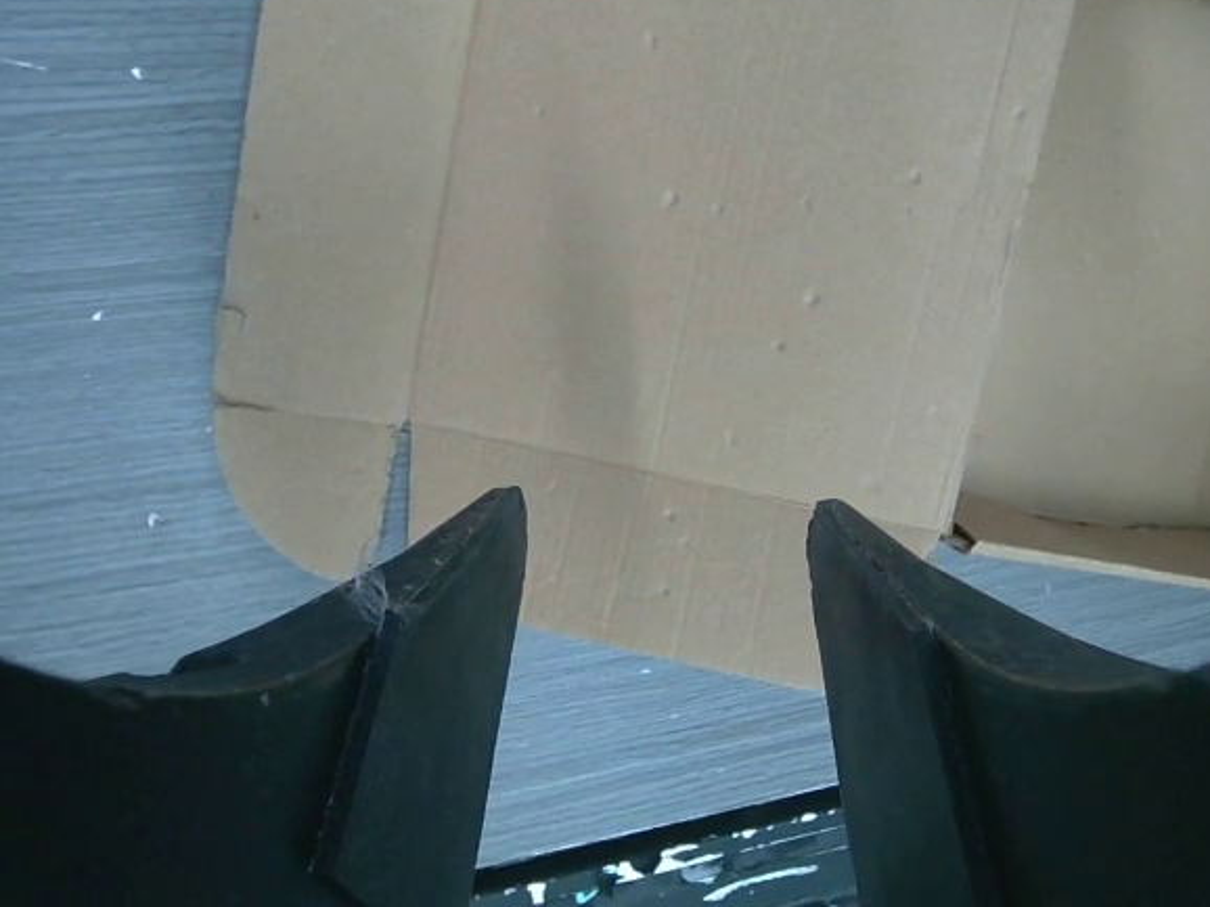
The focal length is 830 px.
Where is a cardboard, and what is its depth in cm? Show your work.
Pixel: (631, 200)
Edges: (238, 189), (996, 301)
Apparent size = sqrt((996 - 238)^2 + (301 - 189)^2) = 766 px
Physical size: about 23.8 cm
Distance from the camera = focal length * physical size / apparent size = 830 * 23.8 / 766 = 25.8 cm
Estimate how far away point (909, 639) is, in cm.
8.5
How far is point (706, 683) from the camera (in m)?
0.319
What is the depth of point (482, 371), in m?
0.265
